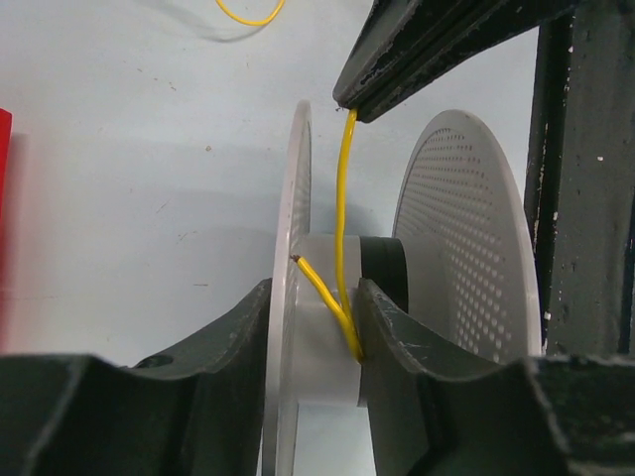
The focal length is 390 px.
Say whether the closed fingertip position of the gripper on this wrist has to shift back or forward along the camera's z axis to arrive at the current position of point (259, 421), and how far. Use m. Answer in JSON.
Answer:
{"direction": "back", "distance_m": 0.040}

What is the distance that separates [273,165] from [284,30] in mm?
111

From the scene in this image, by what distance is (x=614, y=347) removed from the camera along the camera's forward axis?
0.287 metres

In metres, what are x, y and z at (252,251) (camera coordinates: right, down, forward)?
(-0.052, 0.008, 0.293)

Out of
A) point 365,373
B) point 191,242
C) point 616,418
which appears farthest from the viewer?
point 191,242

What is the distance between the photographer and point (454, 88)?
12.08 inches

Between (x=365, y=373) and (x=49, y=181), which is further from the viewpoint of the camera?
(x=49, y=181)

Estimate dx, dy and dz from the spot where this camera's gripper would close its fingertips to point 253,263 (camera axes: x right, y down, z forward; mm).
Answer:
(-49, -1, 143)

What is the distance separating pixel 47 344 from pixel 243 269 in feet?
0.515

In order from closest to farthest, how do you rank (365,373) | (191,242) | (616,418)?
(616,418) < (365,373) < (191,242)

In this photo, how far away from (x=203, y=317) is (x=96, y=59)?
22.3cm

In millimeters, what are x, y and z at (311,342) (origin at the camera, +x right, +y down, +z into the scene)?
(-4, 38, 145)

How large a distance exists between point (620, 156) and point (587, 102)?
4.9cm

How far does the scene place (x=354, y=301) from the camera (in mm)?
148

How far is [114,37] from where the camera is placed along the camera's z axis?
1.011 feet

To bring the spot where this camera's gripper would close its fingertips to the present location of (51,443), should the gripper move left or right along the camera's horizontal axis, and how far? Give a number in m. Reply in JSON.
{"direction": "left", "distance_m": 0.021}

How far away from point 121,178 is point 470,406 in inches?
12.31

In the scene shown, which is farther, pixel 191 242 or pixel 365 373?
pixel 191 242

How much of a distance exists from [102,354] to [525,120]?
0.373 m

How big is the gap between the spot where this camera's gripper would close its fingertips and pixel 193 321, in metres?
0.173

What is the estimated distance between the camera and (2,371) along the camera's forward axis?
34mm

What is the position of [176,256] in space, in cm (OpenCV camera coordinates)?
(-11.0, 1.2, 29.3)

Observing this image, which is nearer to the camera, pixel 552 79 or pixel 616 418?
pixel 616 418

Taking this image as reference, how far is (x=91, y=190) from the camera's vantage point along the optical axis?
0.975 feet

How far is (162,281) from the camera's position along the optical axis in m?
0.291

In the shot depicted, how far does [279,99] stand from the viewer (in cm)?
30.4

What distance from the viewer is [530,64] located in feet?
1.015
